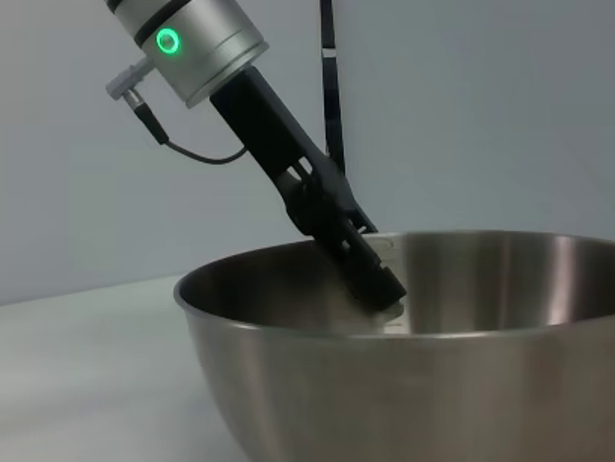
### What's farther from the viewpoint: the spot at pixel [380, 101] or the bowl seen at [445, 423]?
The farther one is the spot at pixel [380, 101].

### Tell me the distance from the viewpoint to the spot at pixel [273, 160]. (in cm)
Approximately 46.9cm.

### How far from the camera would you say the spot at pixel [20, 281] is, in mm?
It's 842mm away.

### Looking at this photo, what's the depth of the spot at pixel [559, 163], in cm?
74.3cm, roughly.

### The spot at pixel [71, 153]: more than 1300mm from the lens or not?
no

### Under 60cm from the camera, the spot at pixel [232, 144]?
no

